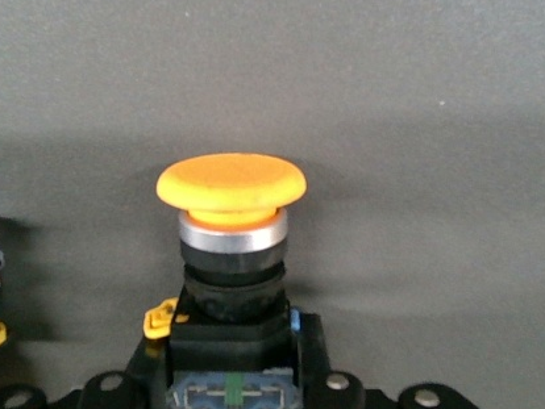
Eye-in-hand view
the black-bodied yellow-capped button at column 231, row 247 z-depth (cm) ... 12.9
the surface at column 456, row 316 depth value (cm) ... 16.8
the surface at column 412, row 234 observed depth (cm) ... 16.0
the surface at column 99, row 321 depth (cm) ... 16.7
sensor-to-surface at column 313, row 272 distance (cm) ... 16.3
measured depth of the surface at column 477, row 380 (cm) ... 17.5
estimated depth of the surface at column 306, row 46 (cm) ... 14.3
